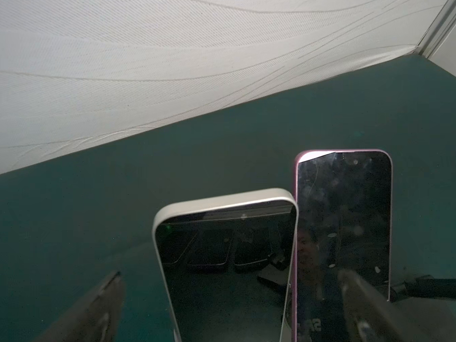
Which way, leftward or rightward in the camera's view, must the purple-edged phone at (343, 213) be slid to knock into the white-edged phone at (222, 277)?

Leftward

When handing tools across in bottom-to-top image order, which of the white-edged phone at (222, 277) or the purple-edged phone at (343, 213) passes over last?

The purple-edged phone

If the white-edged phone at (222, 277) got shoved away from the purple-edged phone at (343, 213), would it move to the right from the camera's view?

No

